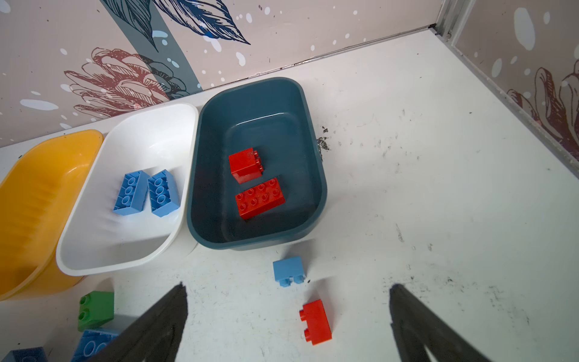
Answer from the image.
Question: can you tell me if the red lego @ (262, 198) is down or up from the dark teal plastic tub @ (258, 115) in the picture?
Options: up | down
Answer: down

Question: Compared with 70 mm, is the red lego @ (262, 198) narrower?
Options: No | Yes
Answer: Yes

